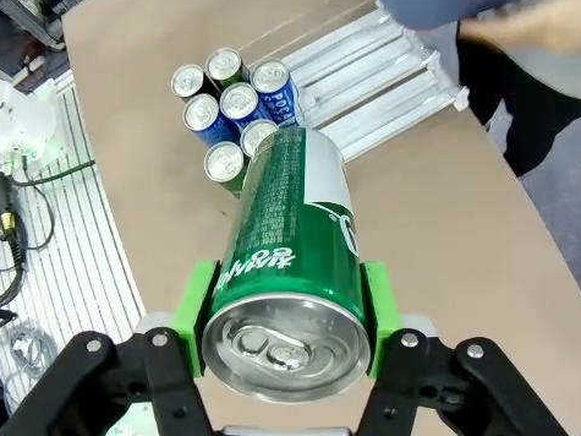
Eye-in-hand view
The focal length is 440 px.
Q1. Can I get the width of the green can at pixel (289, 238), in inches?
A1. 1.7 in

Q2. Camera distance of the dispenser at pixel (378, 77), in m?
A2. 0.676 m

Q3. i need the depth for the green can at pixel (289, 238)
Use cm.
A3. 12.5 cm

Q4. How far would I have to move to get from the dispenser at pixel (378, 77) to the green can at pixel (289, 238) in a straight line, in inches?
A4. 23.3 in

